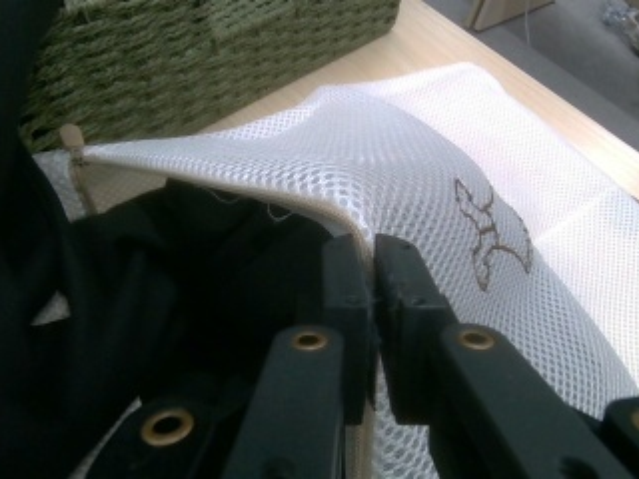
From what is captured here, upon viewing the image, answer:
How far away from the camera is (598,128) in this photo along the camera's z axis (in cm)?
39.9

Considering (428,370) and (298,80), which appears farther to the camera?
(298,80)

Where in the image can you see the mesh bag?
(460, 150)

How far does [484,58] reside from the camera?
17.00 inches

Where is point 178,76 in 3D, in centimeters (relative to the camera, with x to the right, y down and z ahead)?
(-9.7, -11.3, 30.1)

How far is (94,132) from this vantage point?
286mm

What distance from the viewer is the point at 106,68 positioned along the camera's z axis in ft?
0.867

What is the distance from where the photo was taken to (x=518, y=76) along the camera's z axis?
0.425 m

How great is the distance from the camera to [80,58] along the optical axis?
251 millimetres

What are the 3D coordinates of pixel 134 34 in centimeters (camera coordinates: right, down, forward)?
(-11.2, -12.4, 26.2)

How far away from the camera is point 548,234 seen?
0.327 metres

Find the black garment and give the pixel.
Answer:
(192, 270)

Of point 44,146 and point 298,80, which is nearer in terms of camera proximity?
point 44,146

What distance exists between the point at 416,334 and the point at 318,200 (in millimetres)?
60

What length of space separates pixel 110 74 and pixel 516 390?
0.289 meters

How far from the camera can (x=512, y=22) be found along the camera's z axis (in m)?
1.381

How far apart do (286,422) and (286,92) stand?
1.165 feet

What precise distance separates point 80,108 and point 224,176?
183mm

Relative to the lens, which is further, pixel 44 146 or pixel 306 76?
pixel 306 76
